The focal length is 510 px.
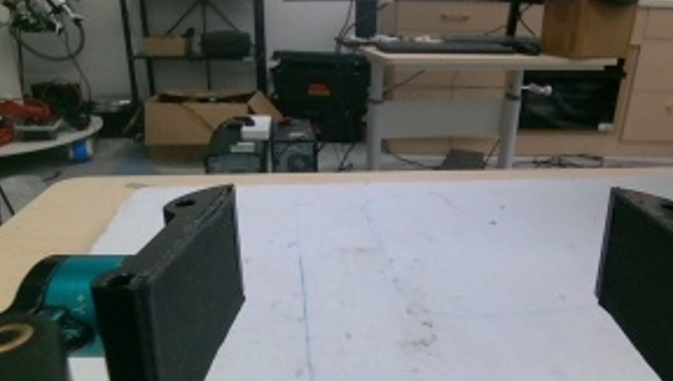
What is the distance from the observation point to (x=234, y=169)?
1.538 metres

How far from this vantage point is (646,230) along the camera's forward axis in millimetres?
86

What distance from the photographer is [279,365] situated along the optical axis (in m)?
0.226

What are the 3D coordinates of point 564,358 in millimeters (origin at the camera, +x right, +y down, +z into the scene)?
(105, 78, 226)

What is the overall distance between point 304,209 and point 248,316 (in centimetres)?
14.1

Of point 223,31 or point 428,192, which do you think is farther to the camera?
point 223,31

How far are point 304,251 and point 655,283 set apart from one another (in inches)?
10.08

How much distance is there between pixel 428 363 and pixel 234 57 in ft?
9.626

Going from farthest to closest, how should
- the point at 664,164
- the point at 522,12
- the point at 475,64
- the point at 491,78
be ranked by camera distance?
1. the point at 664,164
2. the point at 491,78
3. the point at 522,12
4. the point at 475,64

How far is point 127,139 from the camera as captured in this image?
115.57 inches

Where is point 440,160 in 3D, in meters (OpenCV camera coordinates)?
(0.540, -0.156, 2.592)

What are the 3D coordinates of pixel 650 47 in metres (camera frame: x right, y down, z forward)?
(1.680, -0.763, 2.590)

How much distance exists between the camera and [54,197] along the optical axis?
45.1 centimetres

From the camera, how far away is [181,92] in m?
2.920

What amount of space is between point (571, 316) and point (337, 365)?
12.6 cm

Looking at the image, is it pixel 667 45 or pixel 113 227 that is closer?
pixel 113 227

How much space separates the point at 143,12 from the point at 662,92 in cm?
300.1

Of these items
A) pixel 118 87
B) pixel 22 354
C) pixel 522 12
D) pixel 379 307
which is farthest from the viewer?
pixel 118 87

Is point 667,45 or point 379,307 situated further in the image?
point 667,45

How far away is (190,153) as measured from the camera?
2544 millimetres

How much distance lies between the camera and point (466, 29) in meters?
2.547

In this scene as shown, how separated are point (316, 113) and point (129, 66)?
3.584ft

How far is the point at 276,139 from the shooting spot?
1.687 meters
